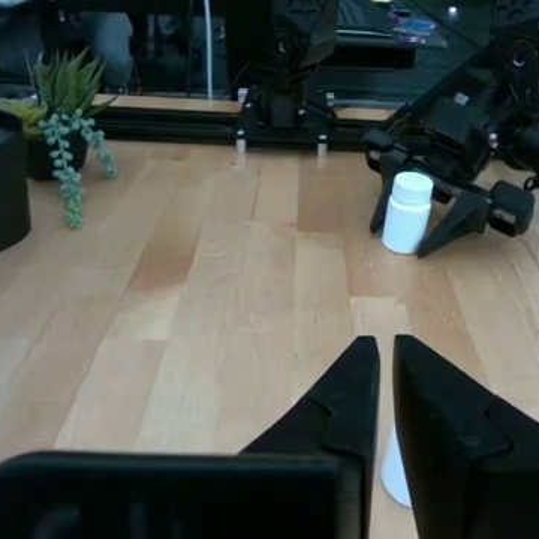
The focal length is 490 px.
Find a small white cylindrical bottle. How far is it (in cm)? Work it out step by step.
Position in the image: (409, 201)
Edge pixels: (399, 251), (417, 173)
Size in pixels = √((417 − 399)² + (251 − 173)²) = 80 px
Physical size ≈ 7.5 cm
Depth = focal length × physical size / size in pixels = 490 × 7.5 / 80 = 45.9 cm
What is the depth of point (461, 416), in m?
0.068
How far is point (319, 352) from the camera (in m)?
0.357
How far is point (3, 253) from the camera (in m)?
0.422
